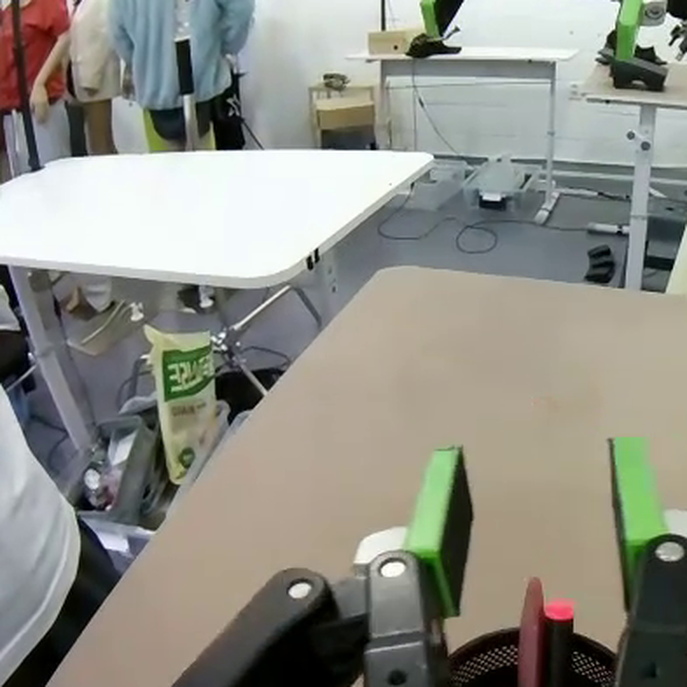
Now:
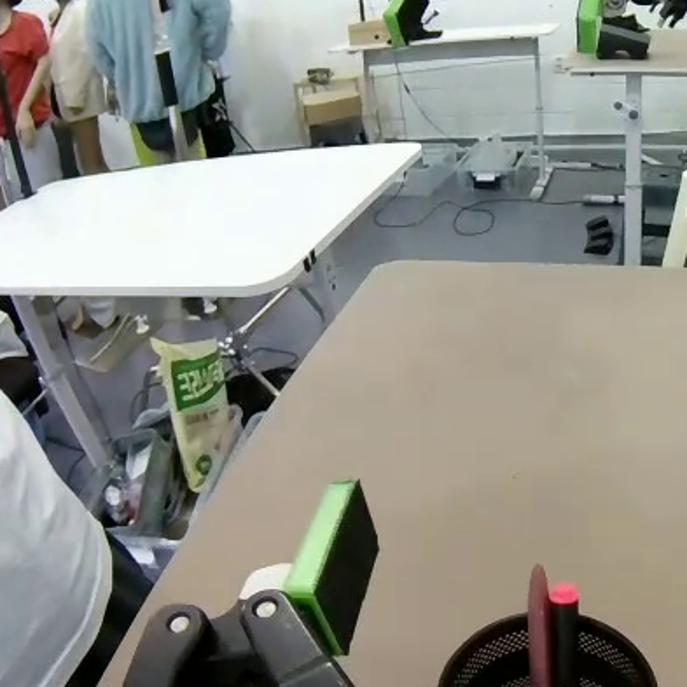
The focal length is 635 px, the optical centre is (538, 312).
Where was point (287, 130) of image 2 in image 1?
[298, 133]
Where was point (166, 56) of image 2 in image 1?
[186, 44]
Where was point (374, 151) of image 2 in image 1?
[387, 157]
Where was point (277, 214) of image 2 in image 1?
[284, 210]
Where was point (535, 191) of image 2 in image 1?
[540, 215]
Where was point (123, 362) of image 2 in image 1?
[114, 348]
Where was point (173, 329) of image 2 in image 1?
[168, 319]
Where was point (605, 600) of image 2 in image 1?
[592, 620]
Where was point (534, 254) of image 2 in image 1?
[534, 277]
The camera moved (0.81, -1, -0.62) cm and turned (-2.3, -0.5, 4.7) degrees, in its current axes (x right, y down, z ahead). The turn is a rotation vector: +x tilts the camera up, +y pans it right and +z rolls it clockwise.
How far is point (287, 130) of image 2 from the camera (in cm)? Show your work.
Same point in image 1: (298, 133)
Lens distortion: too large to triangulate
Depth by eye ≈ 417.6 cm
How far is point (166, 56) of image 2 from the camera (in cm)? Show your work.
Same point in image 1: (186, 44)
Lens distortion: too large to triangulate
Depth by eye ≈ 140.7 cm
